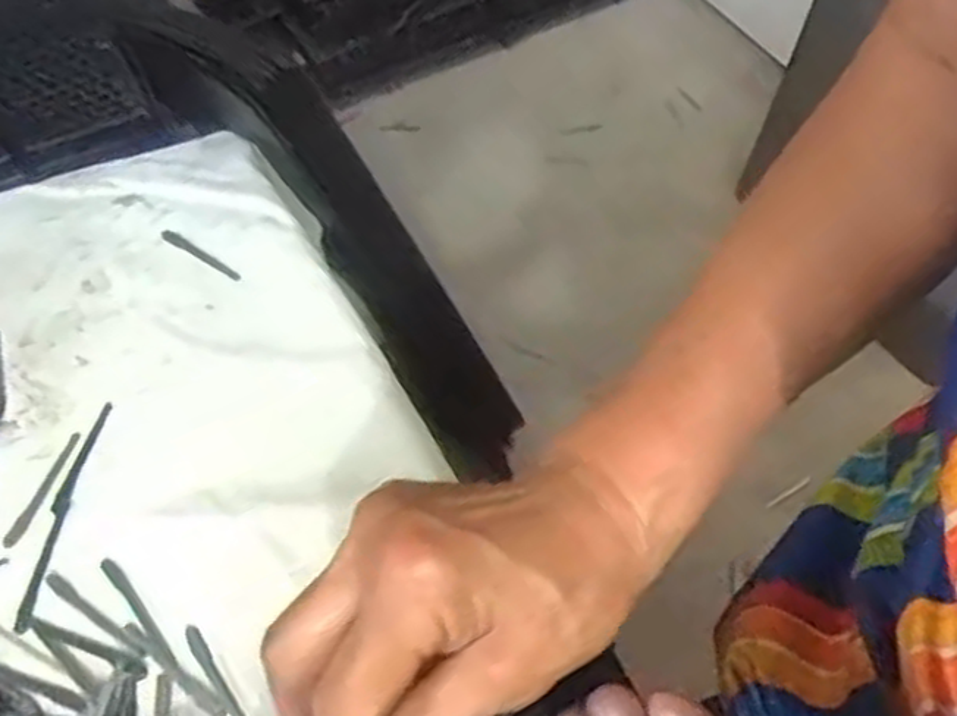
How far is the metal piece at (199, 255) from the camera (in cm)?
60.0
